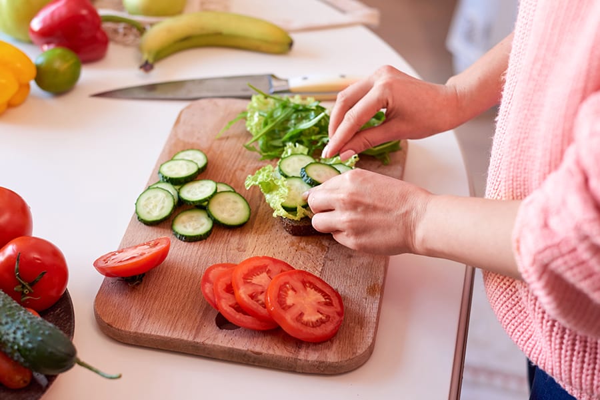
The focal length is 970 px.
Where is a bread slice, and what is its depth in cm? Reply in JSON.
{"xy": [299, 227], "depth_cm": 93.2}
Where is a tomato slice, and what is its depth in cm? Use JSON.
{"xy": [134, 259], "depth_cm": 87.8}
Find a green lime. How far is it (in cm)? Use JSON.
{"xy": [57, 70], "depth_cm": 109.1}
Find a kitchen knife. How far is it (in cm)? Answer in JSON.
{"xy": [235, 88], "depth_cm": 112.8}
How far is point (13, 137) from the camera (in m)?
1.051
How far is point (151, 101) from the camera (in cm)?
111.8
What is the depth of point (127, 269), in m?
0.871
